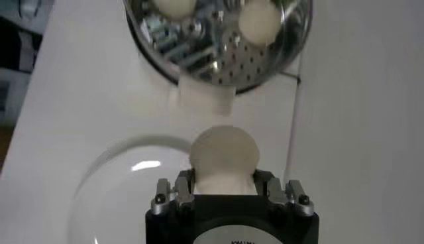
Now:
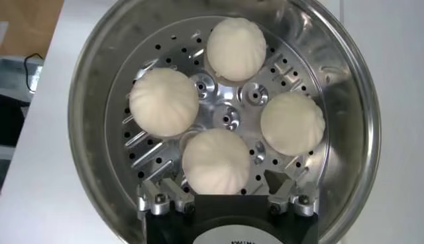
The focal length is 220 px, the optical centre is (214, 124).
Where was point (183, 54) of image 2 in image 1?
out of view
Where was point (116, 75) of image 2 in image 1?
out of view
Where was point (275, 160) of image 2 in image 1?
[246, 47]
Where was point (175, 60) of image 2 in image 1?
out of view
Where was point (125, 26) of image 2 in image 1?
out of view
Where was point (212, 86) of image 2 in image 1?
out of view
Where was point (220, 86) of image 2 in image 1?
out of view
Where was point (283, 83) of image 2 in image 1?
out of view
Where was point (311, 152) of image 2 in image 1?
[269, 46]
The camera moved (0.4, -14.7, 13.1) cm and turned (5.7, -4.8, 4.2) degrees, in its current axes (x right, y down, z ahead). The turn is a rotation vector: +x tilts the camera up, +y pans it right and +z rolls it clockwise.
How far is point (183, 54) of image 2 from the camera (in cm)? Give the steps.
In image 1: out of view, so can't triangulate
Depth ≈ 27.7 cm
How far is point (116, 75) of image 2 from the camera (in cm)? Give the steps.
In image 1: out of view, so can't triangulate
Depth ≈ 24.6 cm
